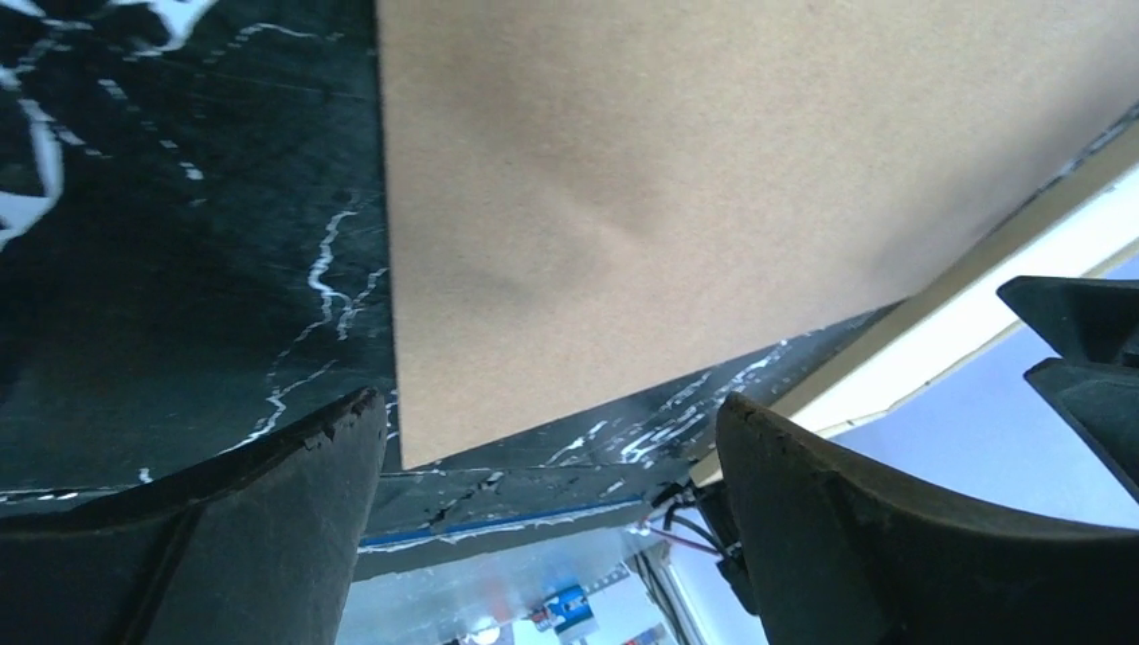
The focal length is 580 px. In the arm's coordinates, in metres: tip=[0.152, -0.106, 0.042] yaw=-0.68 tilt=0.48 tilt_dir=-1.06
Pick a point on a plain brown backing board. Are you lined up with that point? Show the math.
Plain brown backing board: pixel (693, 175)
Where the gripper would land: (507, 312)
Gap right in the image: about 0.053 m
Gap up in the image: about 0.030 m
Image right, in the arm's axes = (cos(yaw), sin(yaw)) = (cos(-0.68), sin(-0.68)) = (0.778, -0.629)
Image up, in the arm's axes = (-sin(yaw), cos(yaw)) = (0.629, 0.778)
Move = gap right * image right + gap up * image up = 0.053 * (0.778, -0.629) + 0.030 * (0.629, 0.778) = (0.060, -0.010) m
Goal = tip + move = (0.152, -0.106) + (0.060, -0.010) = (0.212, -0.116) m
Length of the move = sqrt(0.060^2 + (-0.010)^2) = 0.061 m
Lined up (within 0.02 m)? 0.061 >= 0.02, so no
